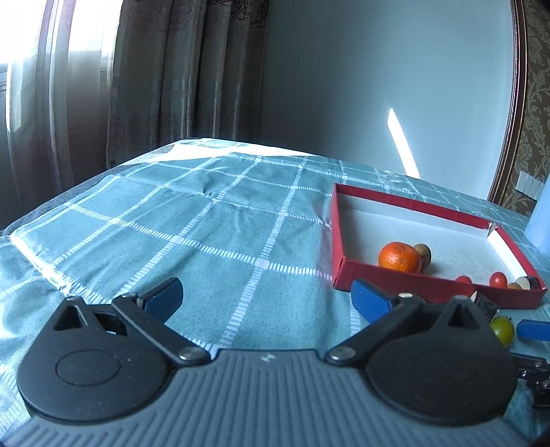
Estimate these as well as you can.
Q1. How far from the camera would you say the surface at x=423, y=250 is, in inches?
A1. 9.3 inches or so.

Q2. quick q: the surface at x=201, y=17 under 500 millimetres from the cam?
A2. no

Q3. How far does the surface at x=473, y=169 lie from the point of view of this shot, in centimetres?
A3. About 86.8 centimetres from the camera.

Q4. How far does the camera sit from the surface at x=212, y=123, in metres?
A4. 0.975 metres.

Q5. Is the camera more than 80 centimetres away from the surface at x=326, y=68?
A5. yes

